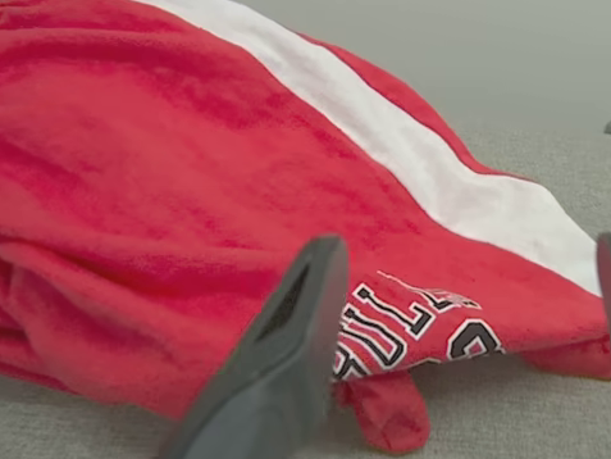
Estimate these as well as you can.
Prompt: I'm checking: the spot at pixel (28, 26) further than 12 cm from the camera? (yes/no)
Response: yes

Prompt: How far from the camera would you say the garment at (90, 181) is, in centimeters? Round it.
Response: 21

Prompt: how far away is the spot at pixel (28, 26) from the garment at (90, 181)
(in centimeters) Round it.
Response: 8

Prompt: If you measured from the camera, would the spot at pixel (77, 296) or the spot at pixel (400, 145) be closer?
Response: spot at pixel (77, 296)

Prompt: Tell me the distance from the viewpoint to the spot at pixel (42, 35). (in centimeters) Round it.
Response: 23

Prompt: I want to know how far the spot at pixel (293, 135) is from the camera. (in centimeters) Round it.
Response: 24

